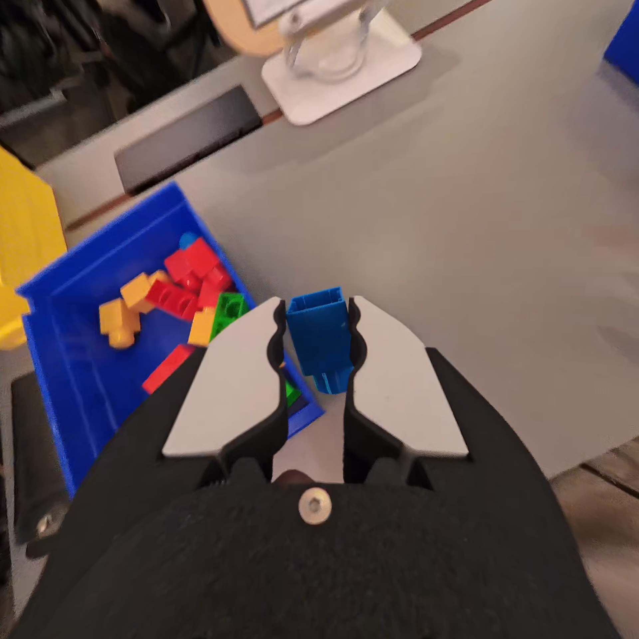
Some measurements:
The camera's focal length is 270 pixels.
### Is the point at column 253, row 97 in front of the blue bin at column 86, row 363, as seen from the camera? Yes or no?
No

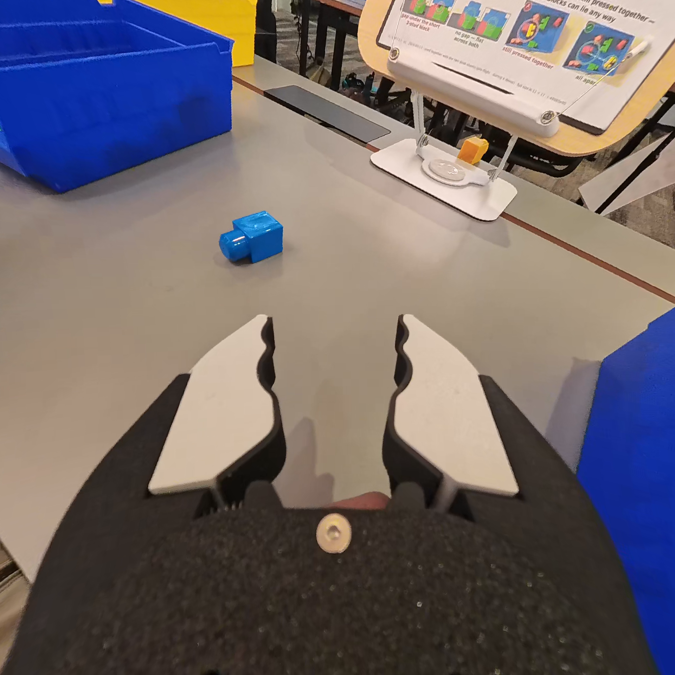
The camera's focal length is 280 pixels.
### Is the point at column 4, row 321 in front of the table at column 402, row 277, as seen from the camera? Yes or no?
Yes

